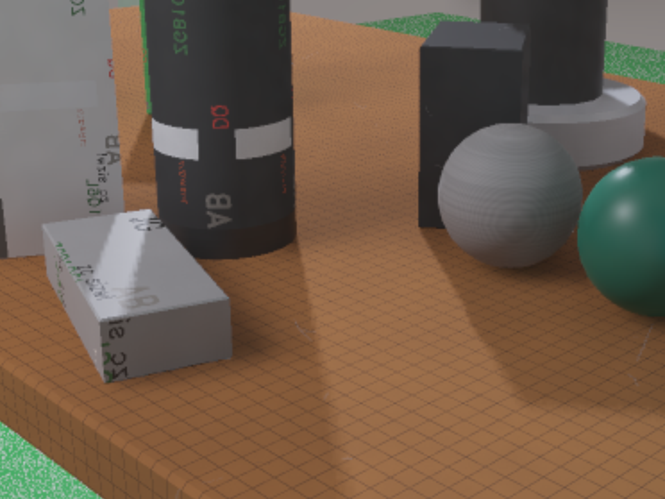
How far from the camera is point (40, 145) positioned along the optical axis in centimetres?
53.6

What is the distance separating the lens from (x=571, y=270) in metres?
0.521

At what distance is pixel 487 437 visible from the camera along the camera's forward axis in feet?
1.260

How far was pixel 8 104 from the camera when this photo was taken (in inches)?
20.76

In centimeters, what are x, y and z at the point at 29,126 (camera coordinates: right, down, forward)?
(-13.5, -5.6, 53.2)

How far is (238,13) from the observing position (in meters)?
0.506

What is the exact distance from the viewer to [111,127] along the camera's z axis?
54.0cm

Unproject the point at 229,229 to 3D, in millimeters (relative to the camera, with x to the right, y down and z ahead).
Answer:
(-47, -9, 540)

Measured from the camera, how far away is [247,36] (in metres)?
0.511

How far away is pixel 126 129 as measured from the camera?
2.533 feet
